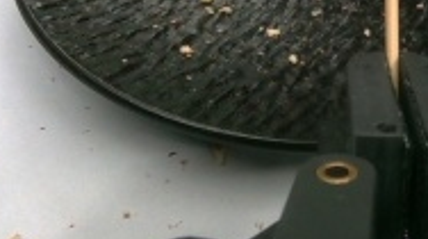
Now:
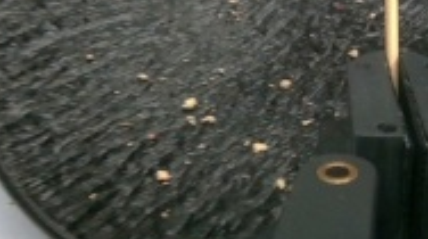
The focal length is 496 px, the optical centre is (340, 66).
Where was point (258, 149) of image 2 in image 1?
[272, 33]
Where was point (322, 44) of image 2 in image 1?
out of view
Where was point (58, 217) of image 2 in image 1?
[96, 71]
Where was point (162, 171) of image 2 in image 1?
[185, 47]
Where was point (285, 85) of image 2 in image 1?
out of view
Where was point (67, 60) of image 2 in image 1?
out of view
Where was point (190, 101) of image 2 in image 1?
out of view
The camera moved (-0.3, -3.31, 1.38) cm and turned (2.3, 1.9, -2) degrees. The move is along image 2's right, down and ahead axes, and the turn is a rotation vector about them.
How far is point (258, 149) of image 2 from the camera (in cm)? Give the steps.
Match in image 1: (272, 33)
Lens distortion: small
Without the rotation = (272, 33) rotated by (-2.3, -1.9, 2) degrees = (256, 50)
Parallax in y = 50 - 149 = -99 px
Pixels from centre = 50 - 66 = -16 px
Depth = (focal length * move down - pixels from centre * move ahead) / parallax = (496 * (-3.31) - (-16) * 1.38) / (-99) = (-1641.76 - (-22.08)) / (-99) = -1619.68 / (-99) = 16.4 cm
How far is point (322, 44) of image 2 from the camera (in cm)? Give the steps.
Match in image 1: out of view, so can't triangulate
Depth: about 20.9 cm
